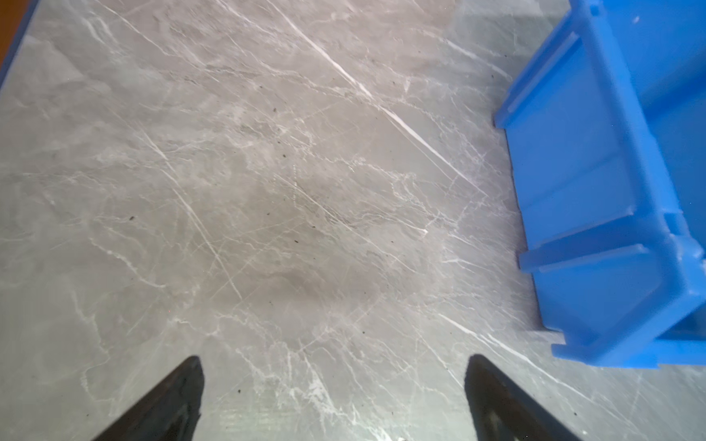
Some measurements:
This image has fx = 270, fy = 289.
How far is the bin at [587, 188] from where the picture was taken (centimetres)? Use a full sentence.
The camera sees the bin at [587, 188] at a depth of 18.6 cm.

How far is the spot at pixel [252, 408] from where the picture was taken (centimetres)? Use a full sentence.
The camera sees the spot at pixel [252, 408] at a depth of 20.1 cm.

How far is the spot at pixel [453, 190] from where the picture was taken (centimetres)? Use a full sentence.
The camera sees the spot at pixel [453, 190] at a depth of 26.2 cm.

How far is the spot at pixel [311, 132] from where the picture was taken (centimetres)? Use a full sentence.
The camera sees the spot at pixel [311, 132] at a depth of 27.4 cm.

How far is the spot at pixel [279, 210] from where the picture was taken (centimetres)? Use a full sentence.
The camera sees the spot at pixel [279, 210] at a depth of 24.7 cm.

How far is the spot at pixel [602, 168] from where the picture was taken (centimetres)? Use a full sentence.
The camera sees the spot at pixel [602, 168] at a depth of 17.5 cm.

